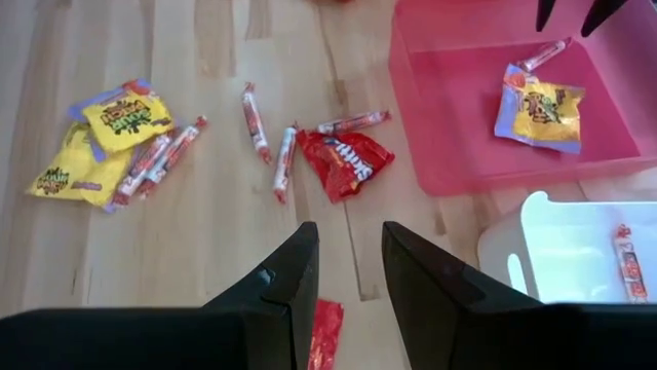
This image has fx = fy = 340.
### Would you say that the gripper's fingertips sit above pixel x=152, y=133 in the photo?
No.

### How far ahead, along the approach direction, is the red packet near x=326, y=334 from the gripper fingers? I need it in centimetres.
10.8 cm in the pointing direction.

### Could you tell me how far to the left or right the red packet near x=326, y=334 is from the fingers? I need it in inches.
For the red packet near x=326, y=334: 0.4 in left.

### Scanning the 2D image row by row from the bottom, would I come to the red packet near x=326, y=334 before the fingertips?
Yes.

